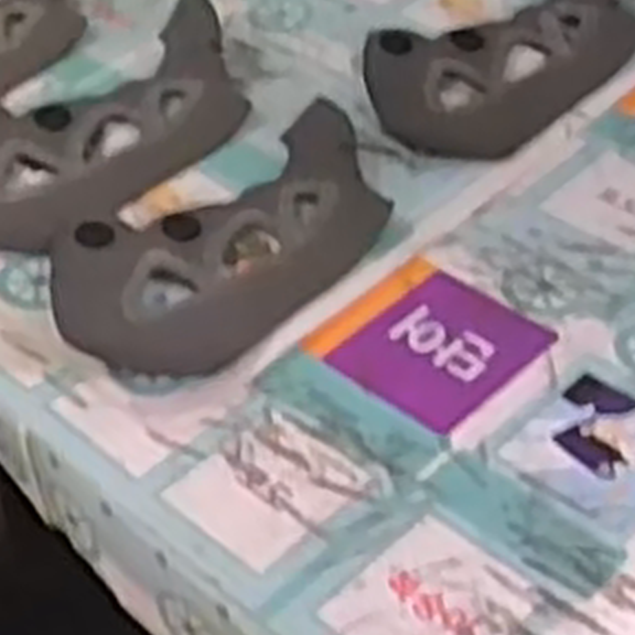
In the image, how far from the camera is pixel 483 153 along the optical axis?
772 mm

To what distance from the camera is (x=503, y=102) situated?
797 millimetres

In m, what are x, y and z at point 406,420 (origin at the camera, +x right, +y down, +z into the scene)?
(0.038, 0.044, 0.613)

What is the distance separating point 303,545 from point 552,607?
9.9cm

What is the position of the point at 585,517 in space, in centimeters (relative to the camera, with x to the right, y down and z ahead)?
(10.7, 7.9, 57.4)

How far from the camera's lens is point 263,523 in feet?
1.88

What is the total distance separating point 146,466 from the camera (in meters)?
0.60

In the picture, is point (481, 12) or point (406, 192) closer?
point (406, 192)

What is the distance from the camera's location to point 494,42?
2.741 ft

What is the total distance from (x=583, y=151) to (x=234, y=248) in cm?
20.6

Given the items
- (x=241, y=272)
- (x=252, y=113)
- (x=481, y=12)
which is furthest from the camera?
(x=481, y=12)

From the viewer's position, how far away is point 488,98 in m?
0.80

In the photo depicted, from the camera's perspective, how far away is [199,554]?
1.848 feet

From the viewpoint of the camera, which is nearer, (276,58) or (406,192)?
(406,192)

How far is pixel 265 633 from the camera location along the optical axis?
540 mm

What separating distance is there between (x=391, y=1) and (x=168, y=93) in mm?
172

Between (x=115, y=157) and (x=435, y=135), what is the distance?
0.17 metres

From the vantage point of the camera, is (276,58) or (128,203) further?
(276,58)

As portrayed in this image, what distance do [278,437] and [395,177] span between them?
19.1cm

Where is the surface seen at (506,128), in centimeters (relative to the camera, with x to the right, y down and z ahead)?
(10.4, -10.4, 77.9)

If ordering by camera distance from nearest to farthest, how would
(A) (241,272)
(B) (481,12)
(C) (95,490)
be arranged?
1. (C) (95,490)
2. (A) (241,272)
3. (B) (481,12)

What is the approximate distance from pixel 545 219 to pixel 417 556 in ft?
0.76

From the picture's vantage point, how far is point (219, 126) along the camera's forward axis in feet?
2.55
